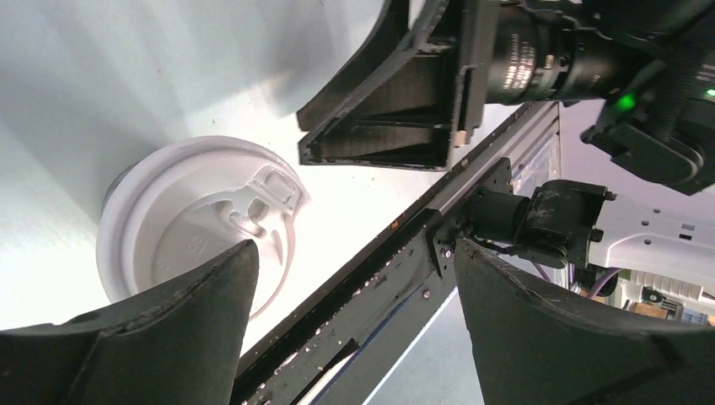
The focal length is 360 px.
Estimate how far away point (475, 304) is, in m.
0.123
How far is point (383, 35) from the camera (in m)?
0.237
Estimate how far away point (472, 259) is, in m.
0.125
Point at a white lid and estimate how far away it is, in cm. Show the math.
Location: (212, 194)
Edge pixels: (103, 212), (294, 232)
Span in the image = √((294 − 103)² + (232 − 212)²) = 192 px
Physical span ≈ 7.3 cm
Distance = focal length × physical span ÷ span in the image = 360 × 7.3 ÷ 192 = 13.7 cm
